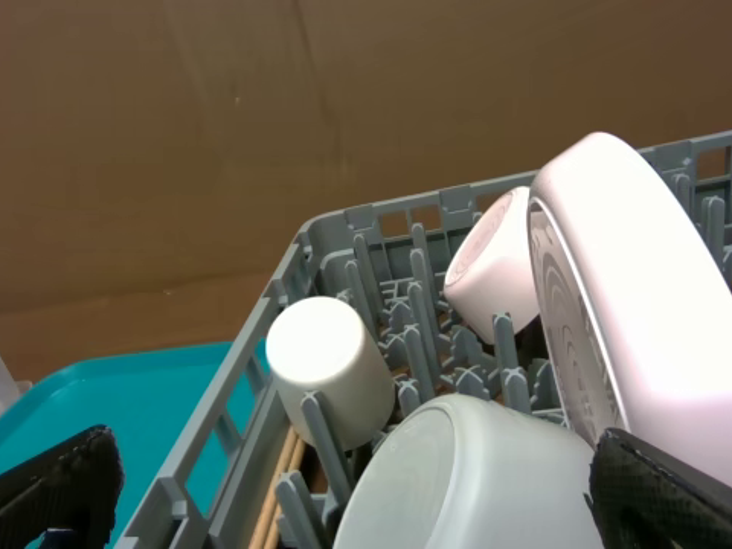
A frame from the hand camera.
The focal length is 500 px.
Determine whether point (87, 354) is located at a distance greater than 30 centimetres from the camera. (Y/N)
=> Y
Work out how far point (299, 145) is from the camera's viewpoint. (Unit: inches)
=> 23.2 inches from the camera.
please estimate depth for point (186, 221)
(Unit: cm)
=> Approximately 66.7 centimetres.
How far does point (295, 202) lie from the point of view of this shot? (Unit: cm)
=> That's 62.7 centimetres.
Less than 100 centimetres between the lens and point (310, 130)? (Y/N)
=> Y
